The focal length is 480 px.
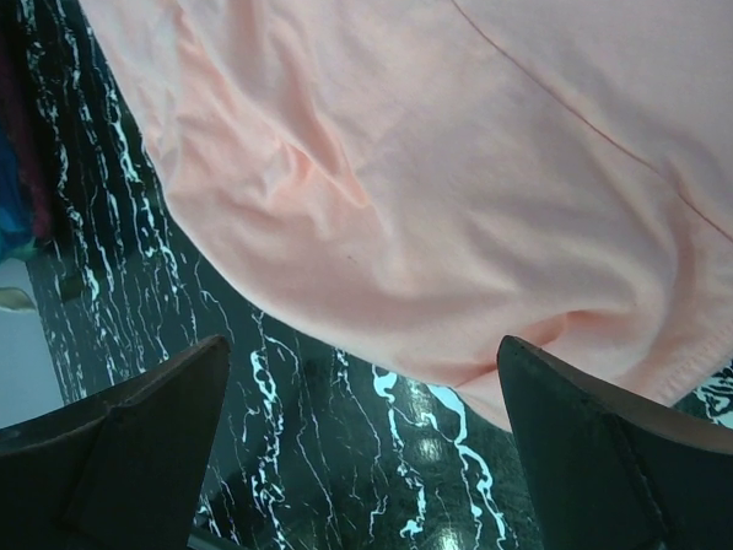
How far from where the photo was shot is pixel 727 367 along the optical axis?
0.189 meters

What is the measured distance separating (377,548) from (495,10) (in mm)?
346

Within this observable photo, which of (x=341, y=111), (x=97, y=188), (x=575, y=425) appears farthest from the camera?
(x=97, y=188)

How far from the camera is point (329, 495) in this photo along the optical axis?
366 millimetres

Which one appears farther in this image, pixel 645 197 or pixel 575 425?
pixel 645 197

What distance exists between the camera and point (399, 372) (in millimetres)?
237

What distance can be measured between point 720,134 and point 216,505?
51.0 cm

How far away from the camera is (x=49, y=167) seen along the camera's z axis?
594 mm

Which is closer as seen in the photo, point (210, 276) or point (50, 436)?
point (50, 436)

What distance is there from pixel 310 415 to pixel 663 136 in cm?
28.6

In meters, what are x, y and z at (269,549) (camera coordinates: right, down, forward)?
(-0.090, 0.255, 0.437)

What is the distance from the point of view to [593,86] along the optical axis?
7.74 inches

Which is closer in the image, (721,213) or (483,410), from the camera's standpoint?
(721,213)

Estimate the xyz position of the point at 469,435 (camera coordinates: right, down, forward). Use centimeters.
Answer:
(5.9, 9.2, 27.4)

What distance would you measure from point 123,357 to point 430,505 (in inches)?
16.55

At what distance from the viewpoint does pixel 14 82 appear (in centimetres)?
57.7

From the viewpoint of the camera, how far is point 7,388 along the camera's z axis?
0.726m

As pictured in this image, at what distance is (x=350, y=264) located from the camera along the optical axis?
277mm

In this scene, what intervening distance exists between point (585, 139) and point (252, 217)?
207mm

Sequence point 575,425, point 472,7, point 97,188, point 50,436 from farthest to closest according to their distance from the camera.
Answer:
point 97,188, point 472,7, point 575,425, point 50,436

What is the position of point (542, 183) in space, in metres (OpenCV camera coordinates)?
(0.073, -0.038, 0.201)

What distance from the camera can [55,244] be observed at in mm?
630

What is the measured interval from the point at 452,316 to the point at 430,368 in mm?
29
